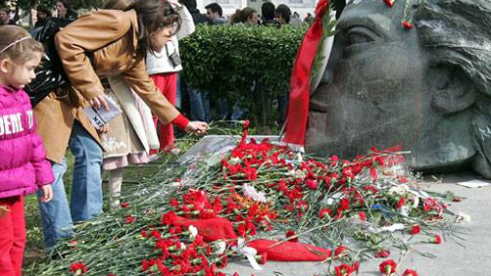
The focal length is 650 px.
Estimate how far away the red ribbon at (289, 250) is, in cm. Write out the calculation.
Endpoints: (248, 245), (332, 251)
Physical size ~ 36.6 cm
Size in the image = sqrt((332 - 248)**2 + (251 - 245)**2) = 84 px
Depth = focal length * physical size / size in the image = 650 * 36.6 / 84 = 283.2 cm
